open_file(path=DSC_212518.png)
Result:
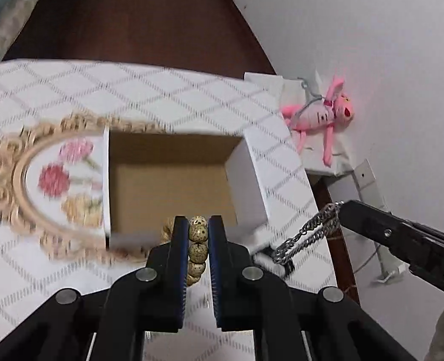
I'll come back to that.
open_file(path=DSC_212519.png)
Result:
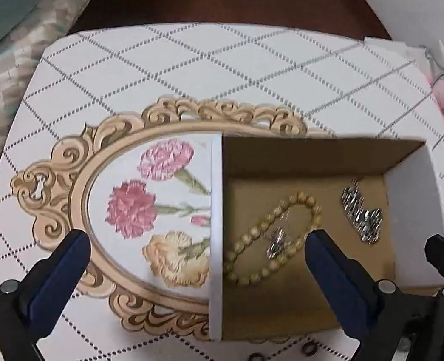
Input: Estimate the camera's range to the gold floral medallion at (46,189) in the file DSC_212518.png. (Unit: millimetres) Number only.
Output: 267
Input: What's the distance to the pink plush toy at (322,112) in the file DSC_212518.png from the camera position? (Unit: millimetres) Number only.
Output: 869
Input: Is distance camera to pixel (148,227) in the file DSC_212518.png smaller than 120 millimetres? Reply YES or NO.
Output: NO
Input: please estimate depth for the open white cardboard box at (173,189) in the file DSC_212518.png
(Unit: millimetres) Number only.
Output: 339
